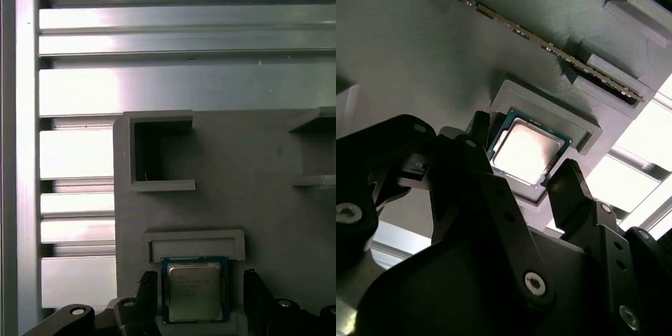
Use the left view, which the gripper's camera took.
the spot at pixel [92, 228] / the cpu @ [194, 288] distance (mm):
74
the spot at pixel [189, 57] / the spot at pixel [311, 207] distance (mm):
123
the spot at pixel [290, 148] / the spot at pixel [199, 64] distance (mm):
80
